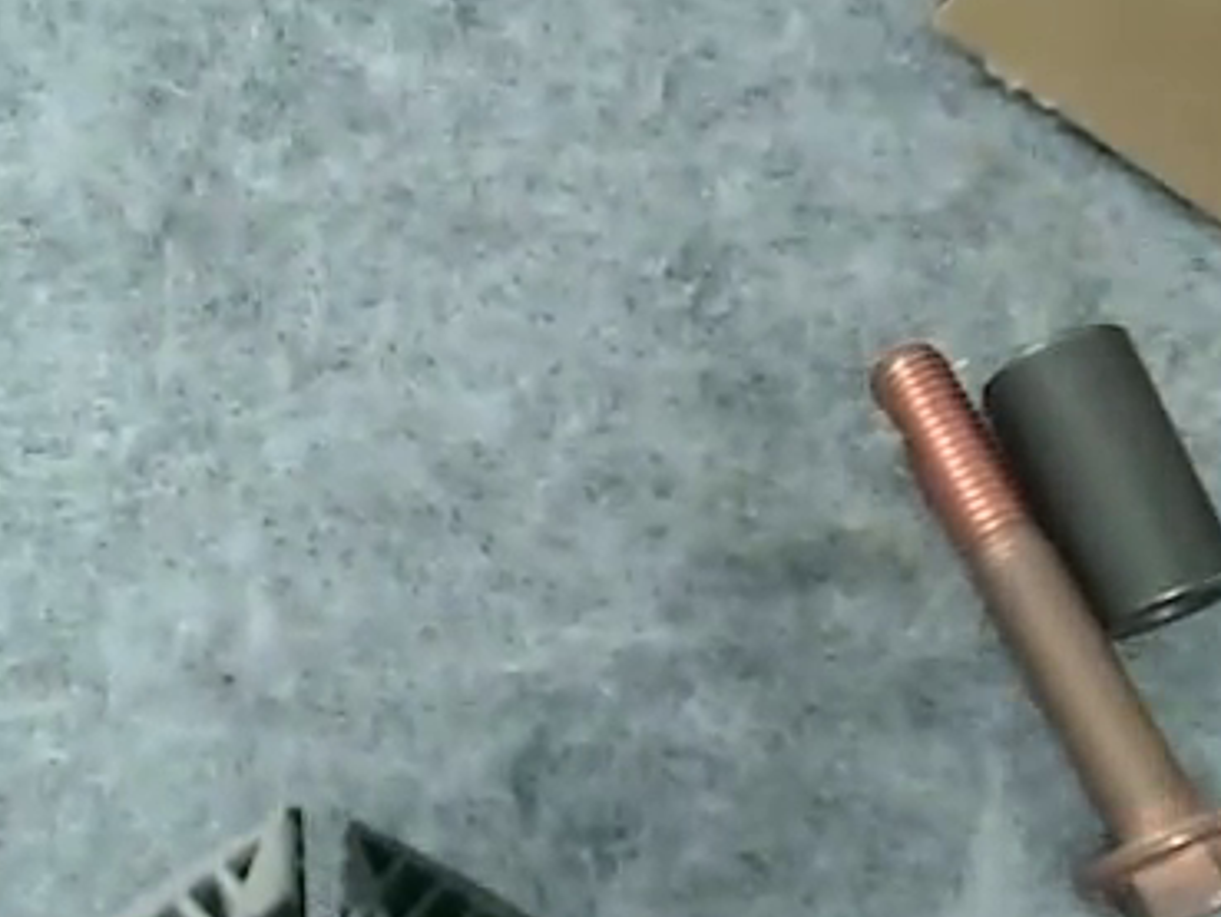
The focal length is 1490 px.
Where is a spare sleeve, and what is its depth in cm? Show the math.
Pixel: (1113, 484)
Edges: (1043, 348), (1178, 617)
Size in pixels = √((1178 − 1043)² + (617 − 348)²) = 301 px
Real size ≈ 3.6 cm
Distance = focal length × real size / size in pixels = 1490 × 3.6 / 301 = 17.8 cm
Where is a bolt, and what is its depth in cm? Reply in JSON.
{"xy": [1057, 660], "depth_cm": 17.1}
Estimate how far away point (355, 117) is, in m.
0.205
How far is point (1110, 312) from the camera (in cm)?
20.2
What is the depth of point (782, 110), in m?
0.213
